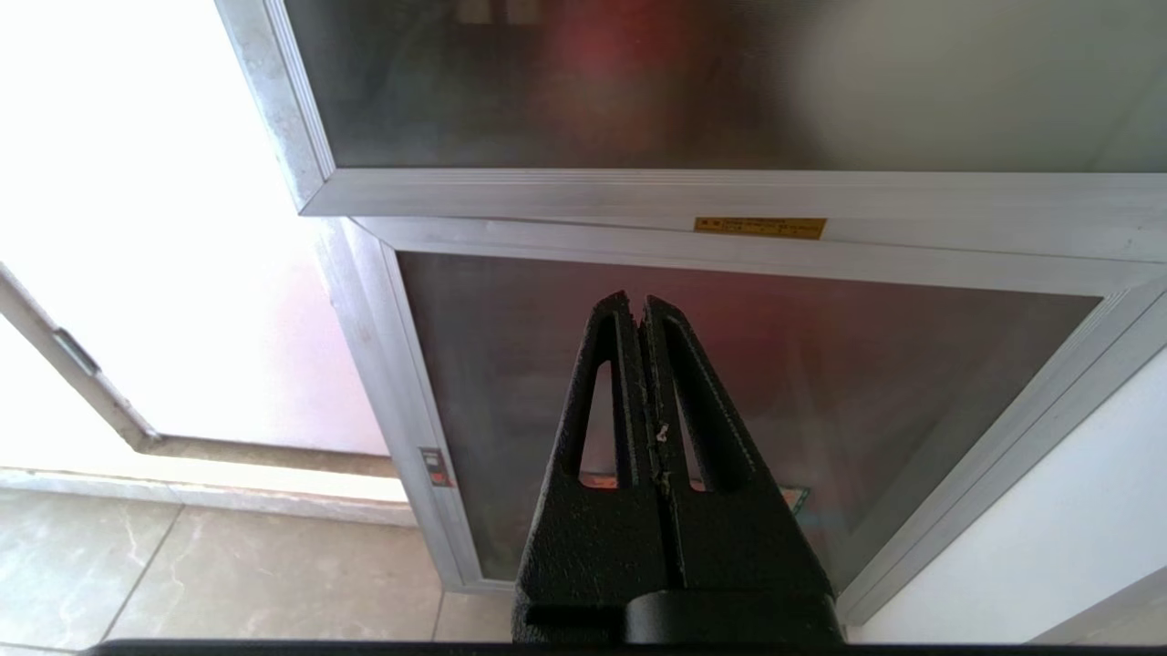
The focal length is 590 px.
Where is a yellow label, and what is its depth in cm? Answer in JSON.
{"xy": [759, 227], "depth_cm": 40.0}
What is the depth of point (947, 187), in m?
0.371
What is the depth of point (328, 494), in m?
1.174
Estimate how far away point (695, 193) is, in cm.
38.6
